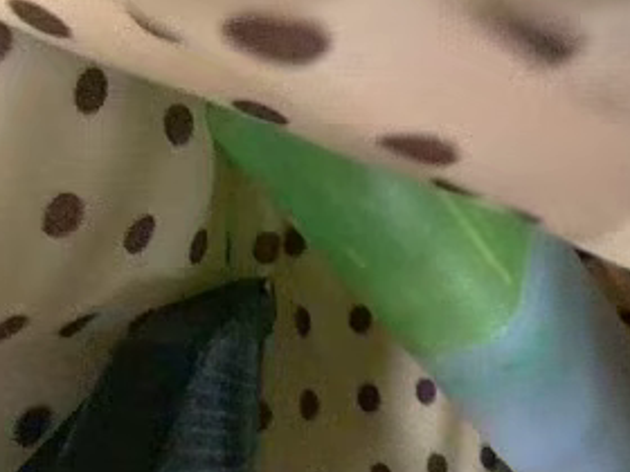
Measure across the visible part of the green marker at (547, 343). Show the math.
True span ~ 2.1 cm
Edge pixels: (466, 416), (604, 293)
Span in pixels = sqrt((604 - 466)**2 + (416 - 293)**2) = 185 px
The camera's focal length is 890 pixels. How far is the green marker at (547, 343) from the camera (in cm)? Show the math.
Distance = focal length * true span / span in pixels = 890 * 2.1 / 185 = 10.1 cm
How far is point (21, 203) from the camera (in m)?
0.072
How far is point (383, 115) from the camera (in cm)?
6.1
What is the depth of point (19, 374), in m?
0.075
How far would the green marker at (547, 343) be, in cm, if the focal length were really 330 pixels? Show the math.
Distance = focal length * true span / span in pixels = 330 * 2.1 / 185 = 3.7 cm
